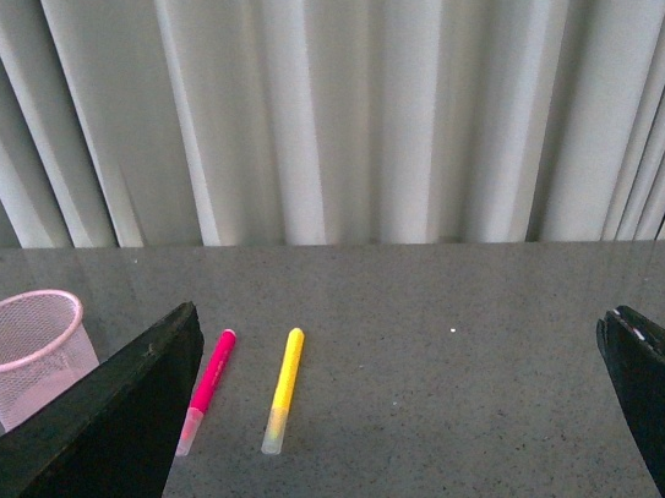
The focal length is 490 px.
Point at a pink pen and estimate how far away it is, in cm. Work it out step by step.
Position in the image: (208, 381)
Edge pixels: (176, 456), (232, 330)
Apparent size = √((232 - 176)² + (456 - 330)²) = 138 px
True size ≈ 13.2 cm
Depth = focal length × true size / apparent size = 490 × 13.2 / 138 = 46.9 cm
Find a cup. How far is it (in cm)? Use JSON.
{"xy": [22, 362], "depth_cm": 34.5}
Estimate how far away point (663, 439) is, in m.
0.081
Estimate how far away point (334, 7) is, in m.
0.545
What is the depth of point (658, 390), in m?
0.082
